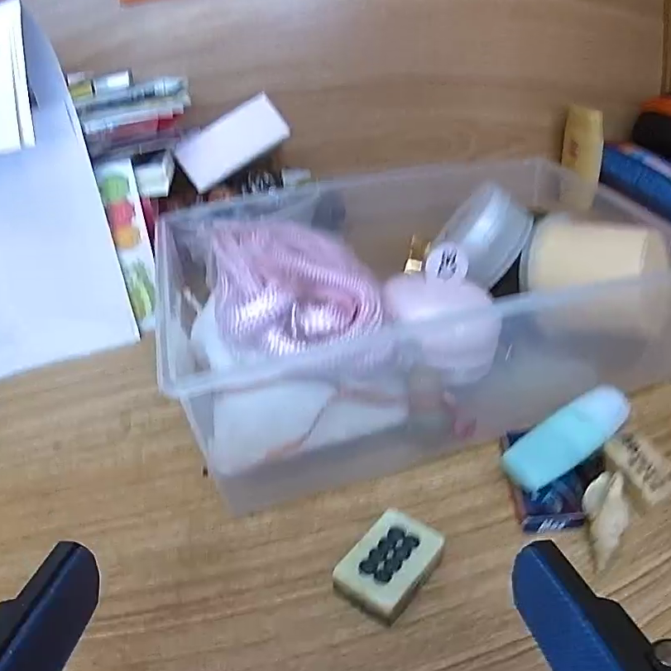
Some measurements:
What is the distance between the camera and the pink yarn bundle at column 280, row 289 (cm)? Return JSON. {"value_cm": 18.9}
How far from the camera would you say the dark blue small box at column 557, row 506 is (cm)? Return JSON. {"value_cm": 17.8}
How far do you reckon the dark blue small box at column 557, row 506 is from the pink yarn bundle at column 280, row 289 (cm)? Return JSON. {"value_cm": 13.6}
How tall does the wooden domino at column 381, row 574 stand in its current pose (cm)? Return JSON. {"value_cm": 1.7}
